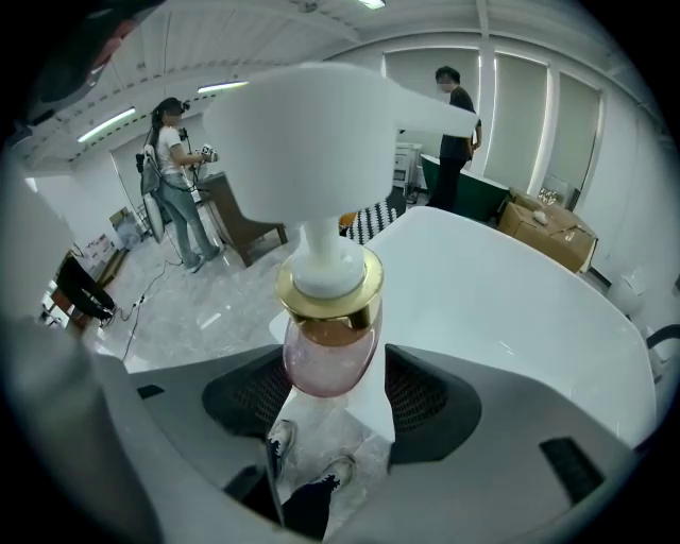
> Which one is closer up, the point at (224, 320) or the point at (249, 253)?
The point at (224, 320)
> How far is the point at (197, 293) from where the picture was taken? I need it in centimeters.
Approximately 103.7 cm
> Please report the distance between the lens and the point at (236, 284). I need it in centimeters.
Approximately 110.4 cm
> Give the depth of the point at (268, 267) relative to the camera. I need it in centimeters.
Approximately 122.0 cm
